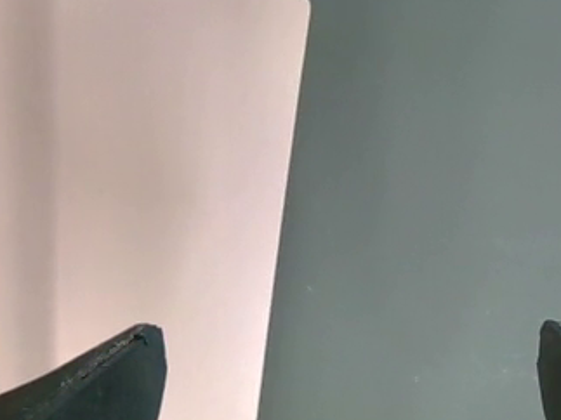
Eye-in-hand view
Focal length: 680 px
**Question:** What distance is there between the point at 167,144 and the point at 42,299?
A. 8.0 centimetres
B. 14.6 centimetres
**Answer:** A. 8.0 centimetres

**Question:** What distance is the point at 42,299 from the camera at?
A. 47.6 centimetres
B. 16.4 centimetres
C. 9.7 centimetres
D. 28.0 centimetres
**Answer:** D. 28.0 centimetres

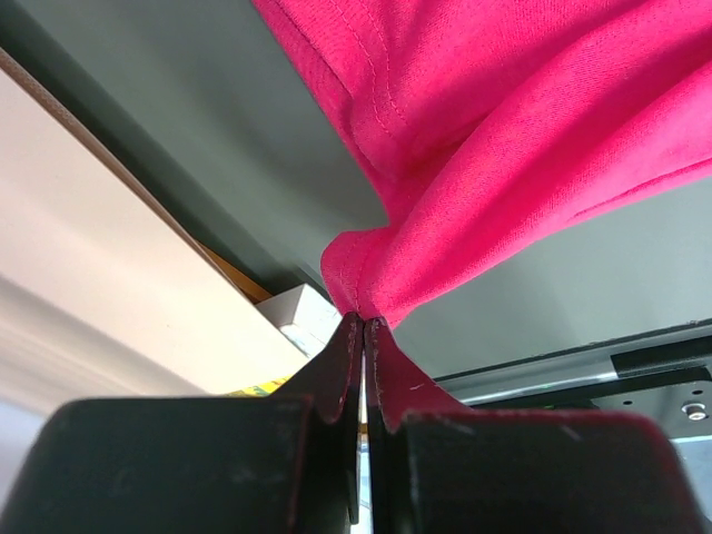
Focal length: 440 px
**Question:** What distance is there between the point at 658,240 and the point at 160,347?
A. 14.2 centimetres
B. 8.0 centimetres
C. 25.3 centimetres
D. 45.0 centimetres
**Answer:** C. 25.3 centimetres

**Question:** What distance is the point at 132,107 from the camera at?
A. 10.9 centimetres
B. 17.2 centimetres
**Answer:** B. 17.2 centimetres

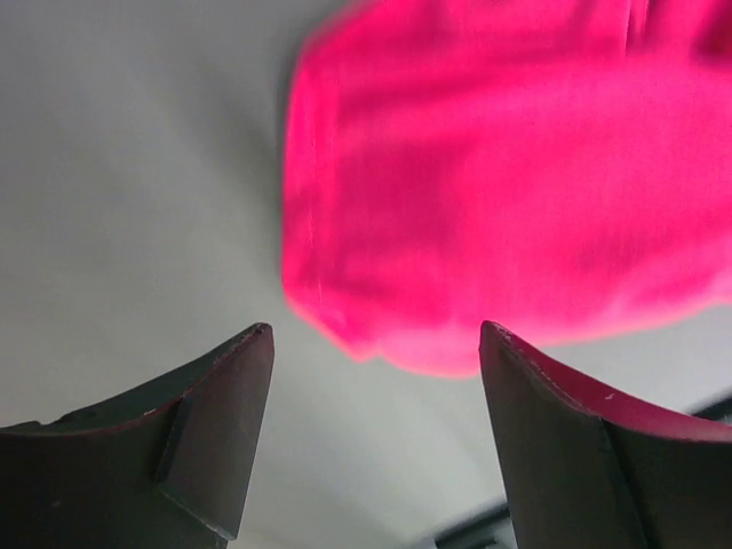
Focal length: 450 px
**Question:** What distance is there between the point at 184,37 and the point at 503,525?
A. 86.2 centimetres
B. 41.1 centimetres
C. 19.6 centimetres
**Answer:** B. 41.1 centimetres

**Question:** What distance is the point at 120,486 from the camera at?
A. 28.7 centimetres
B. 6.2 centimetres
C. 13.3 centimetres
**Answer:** B. 6.2 centimetres

